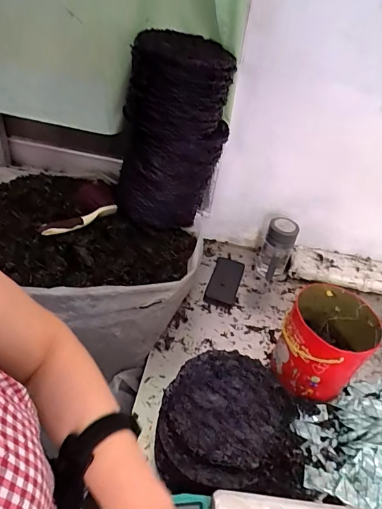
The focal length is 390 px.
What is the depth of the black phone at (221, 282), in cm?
102.4
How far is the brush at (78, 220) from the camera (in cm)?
86.9
